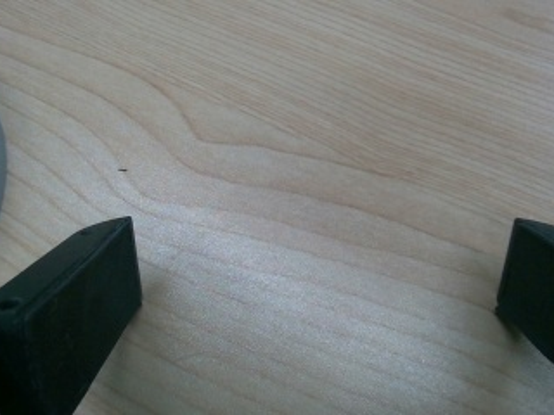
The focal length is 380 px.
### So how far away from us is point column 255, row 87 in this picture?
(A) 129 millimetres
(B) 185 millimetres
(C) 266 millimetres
(A) 129 millimetres

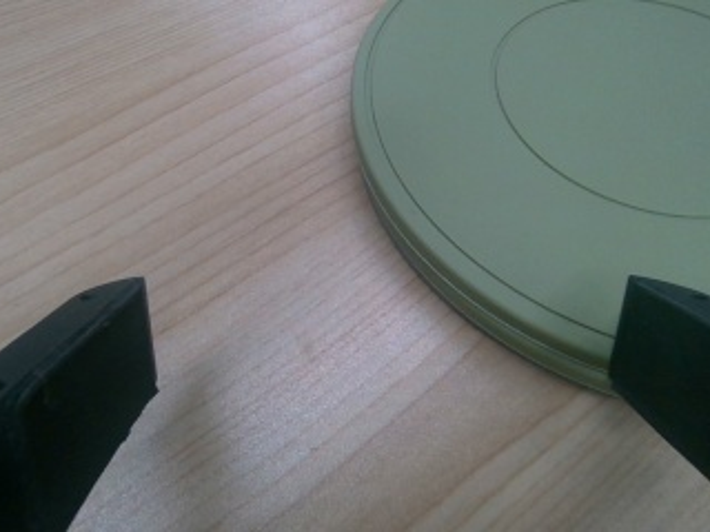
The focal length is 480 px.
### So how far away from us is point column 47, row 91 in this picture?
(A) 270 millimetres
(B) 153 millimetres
(B) 153 millimetres

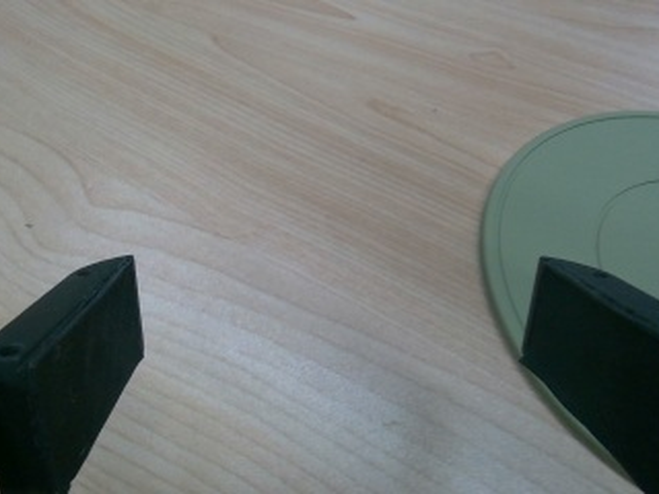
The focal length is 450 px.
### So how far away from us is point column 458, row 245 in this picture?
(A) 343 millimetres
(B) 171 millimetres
(B) 171 millimetres

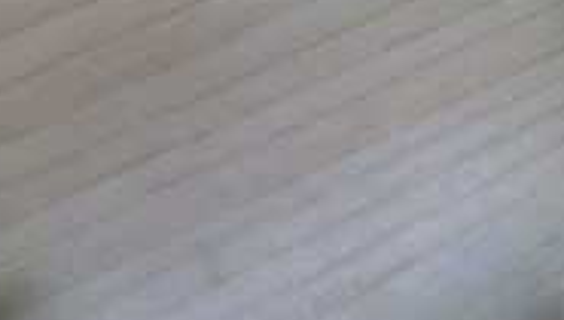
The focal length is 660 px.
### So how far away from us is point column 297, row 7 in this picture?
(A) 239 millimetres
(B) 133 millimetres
(B) 133 millimetres

